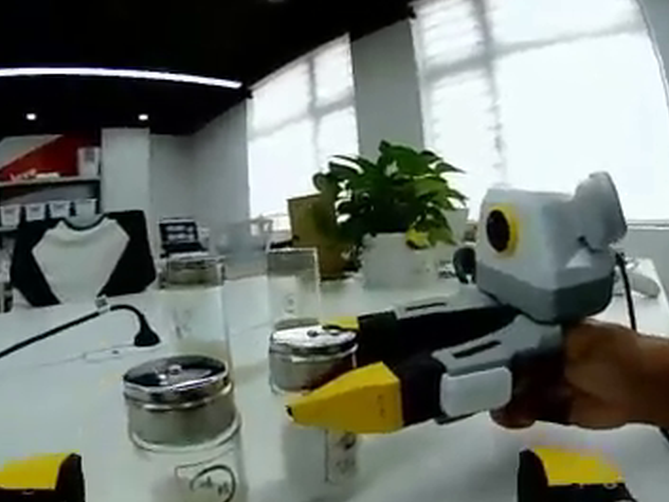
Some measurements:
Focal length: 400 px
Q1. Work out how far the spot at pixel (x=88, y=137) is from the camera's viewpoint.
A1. 439.3 centimeters

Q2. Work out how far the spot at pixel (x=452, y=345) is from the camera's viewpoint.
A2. 22.0 centimeters

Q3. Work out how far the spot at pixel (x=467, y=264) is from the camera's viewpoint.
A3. 92.8 centimeters

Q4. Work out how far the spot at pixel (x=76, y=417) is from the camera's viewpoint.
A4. 26.1 centimeters

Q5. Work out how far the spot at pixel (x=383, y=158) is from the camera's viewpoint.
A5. 100.6 centimeters

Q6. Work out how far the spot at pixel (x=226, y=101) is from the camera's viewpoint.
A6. 465.1 centimeters

